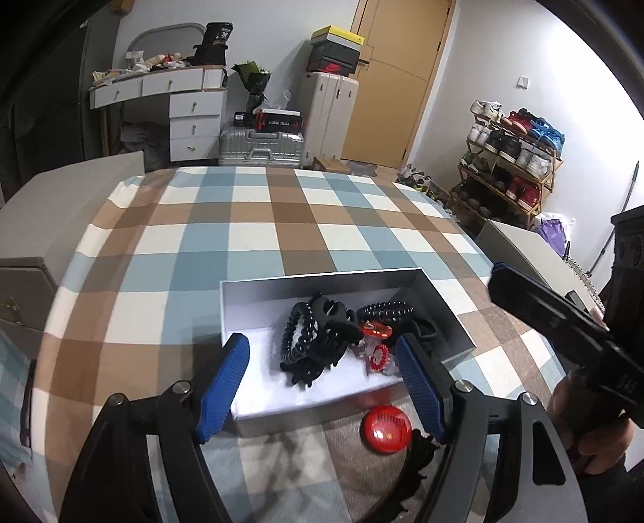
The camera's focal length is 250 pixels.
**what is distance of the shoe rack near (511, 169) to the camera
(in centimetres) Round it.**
111

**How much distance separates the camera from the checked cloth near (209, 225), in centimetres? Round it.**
31

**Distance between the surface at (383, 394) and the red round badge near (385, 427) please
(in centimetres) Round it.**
4

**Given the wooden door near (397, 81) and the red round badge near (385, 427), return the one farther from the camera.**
wooden door

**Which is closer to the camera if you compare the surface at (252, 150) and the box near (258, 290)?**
box near (258, 290)

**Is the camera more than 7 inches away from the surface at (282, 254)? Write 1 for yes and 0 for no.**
1

